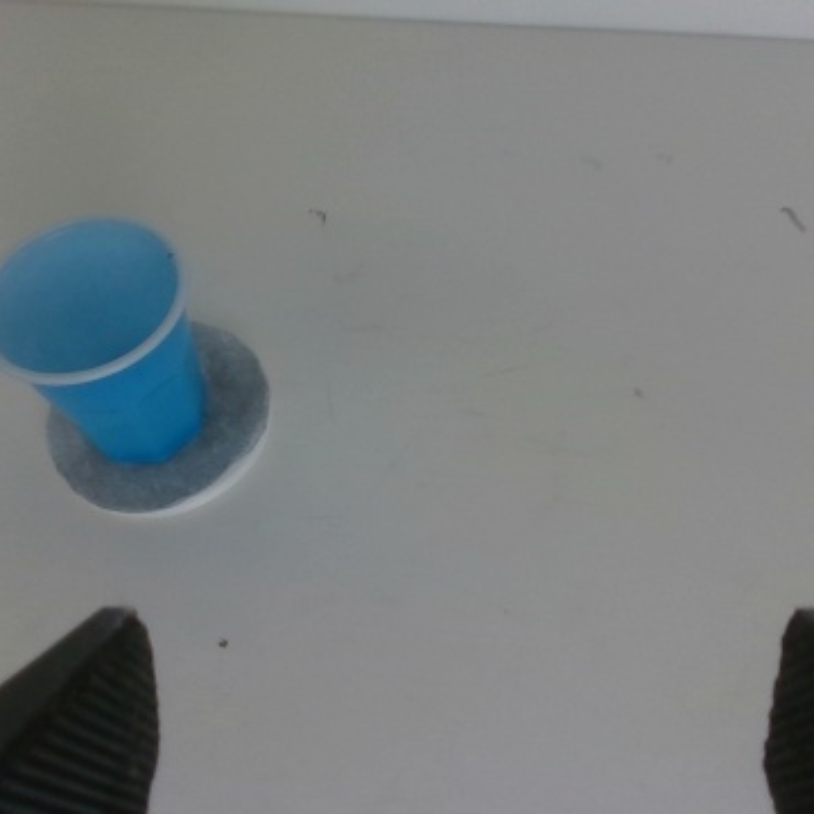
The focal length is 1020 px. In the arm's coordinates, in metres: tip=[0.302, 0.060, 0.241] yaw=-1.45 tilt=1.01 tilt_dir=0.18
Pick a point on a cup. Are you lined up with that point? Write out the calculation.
Cup: at (98, 335)
Spot straight below the gripper: below the image
Error right in the image ≈ -0.134 m
Error up in the image ≈ 0.196 m
Image right, in the arm's axes = (cos(yaw), sin(yaw)) = (cos(-1.45), sin(-1.45)) = (0.121, -0.993)
Image up, in the arm's axes = (-sin(yaw), cos(yaw)) = (0.993, 0.121)
Move = error right · image right + error up · image up = -0.134 · (0.121, -0.993) + 0.196 · (0.993, 0.121) = (0.178, 0.157) m
New position = tip + move = (0.302, 0.060) + (0.178, 0.157) = (0.480, 0.217) m
Length of the move = √(0.178² + 0.157²) = 0.237 m
Lined up (within 0.02 m)? 0.237 ≥ 0.02, so no
